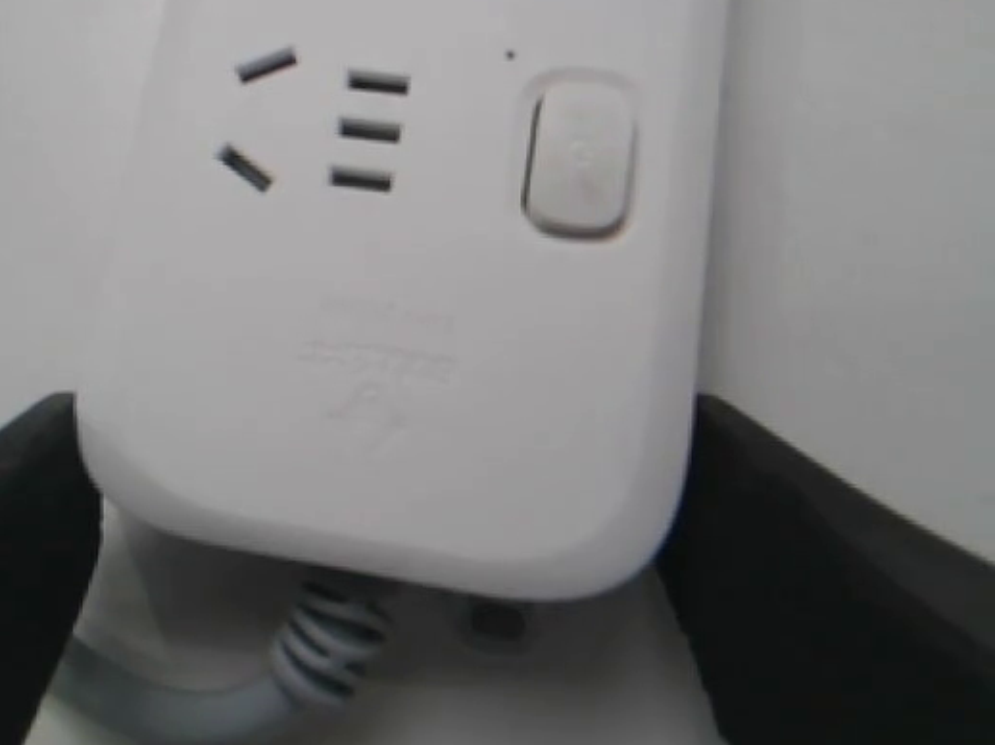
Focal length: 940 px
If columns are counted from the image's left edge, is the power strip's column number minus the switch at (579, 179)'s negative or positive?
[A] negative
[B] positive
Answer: [A]
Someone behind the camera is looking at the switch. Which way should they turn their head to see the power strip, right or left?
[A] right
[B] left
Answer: [B]
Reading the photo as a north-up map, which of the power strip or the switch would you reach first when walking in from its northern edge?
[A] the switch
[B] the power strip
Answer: [A]
